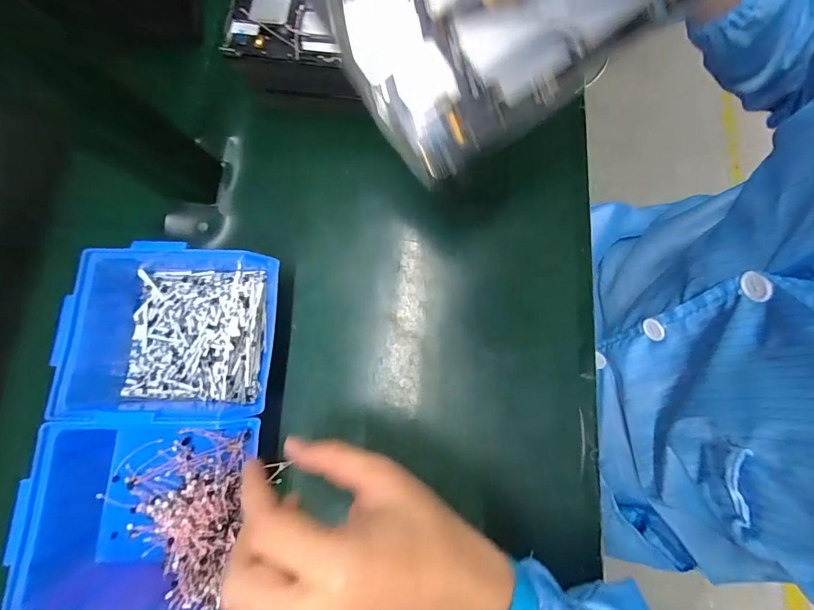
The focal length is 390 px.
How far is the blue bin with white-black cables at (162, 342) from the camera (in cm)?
31.4
